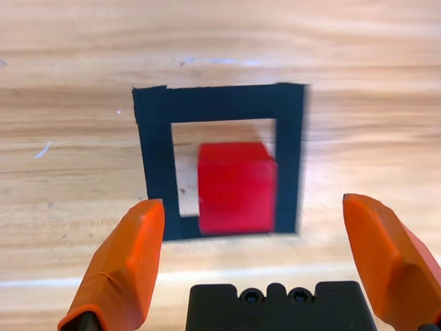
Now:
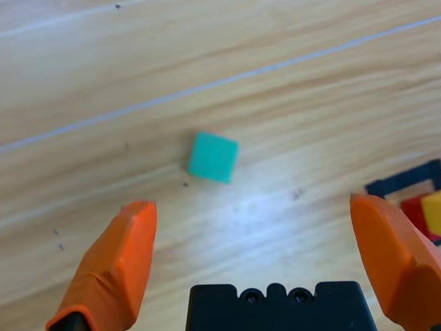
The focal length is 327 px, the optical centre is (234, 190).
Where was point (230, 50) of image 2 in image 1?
out of view
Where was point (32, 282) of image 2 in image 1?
out of view
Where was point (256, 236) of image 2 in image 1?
out of view
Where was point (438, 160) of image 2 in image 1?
[301, 88]
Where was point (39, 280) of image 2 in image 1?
out of view
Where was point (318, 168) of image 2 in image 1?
[35, 22]
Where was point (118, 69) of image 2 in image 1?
out of view
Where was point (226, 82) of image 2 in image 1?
out of view
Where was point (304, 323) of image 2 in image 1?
on the gripper
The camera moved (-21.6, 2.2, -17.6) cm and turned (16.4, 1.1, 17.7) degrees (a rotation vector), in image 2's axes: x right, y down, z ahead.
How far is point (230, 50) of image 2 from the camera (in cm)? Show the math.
In image 1: out of view, so can't triangulate
Estimated depth ≈ 33.4 cm
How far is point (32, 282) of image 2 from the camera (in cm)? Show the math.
In image 1: out of view, so can't triangulate
Estimated depth ≈ 32.1 cm
